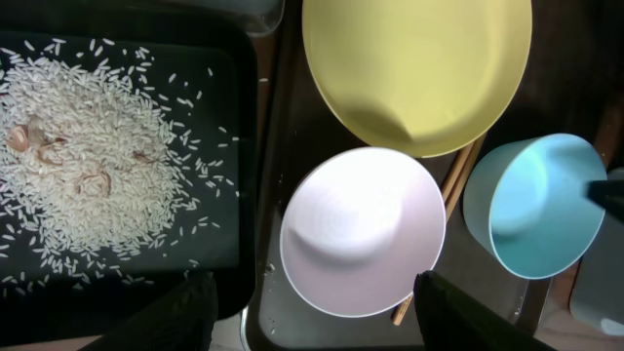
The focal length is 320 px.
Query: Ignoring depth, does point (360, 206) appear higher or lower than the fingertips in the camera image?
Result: higher
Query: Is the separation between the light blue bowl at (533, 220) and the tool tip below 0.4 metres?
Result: yes
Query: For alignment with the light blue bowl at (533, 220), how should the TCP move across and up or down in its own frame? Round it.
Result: right 0.21 metres and down 0.10 metres
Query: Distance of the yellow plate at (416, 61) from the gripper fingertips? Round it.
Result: 0.21 metres
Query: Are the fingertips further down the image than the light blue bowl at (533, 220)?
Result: yes
